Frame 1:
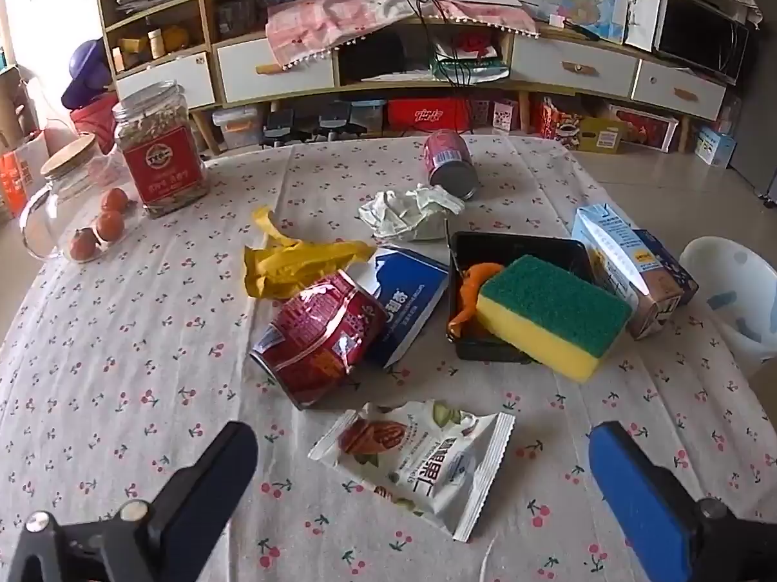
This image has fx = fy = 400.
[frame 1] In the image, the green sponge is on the right.
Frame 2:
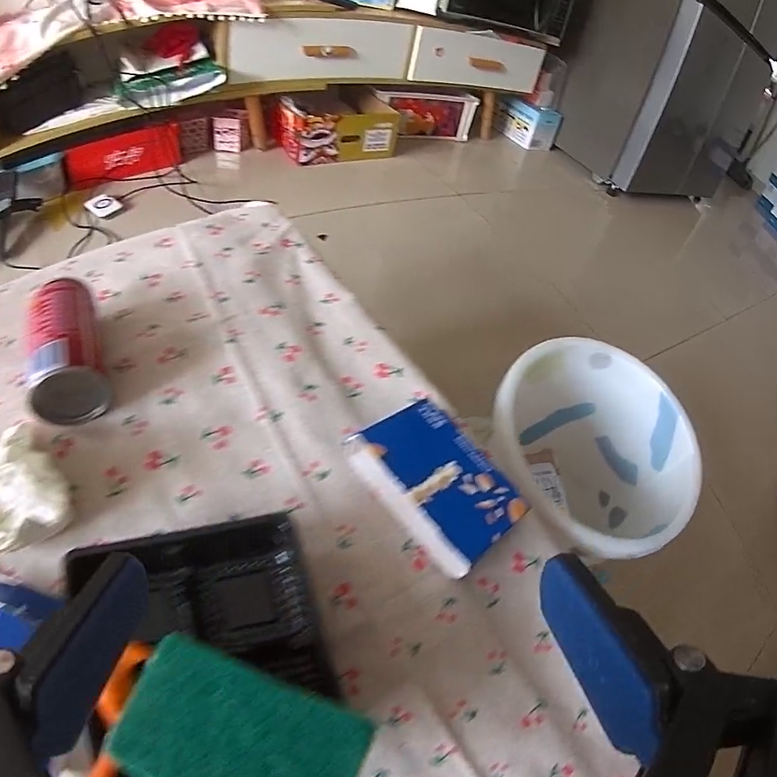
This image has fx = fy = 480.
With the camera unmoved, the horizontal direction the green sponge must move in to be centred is right.
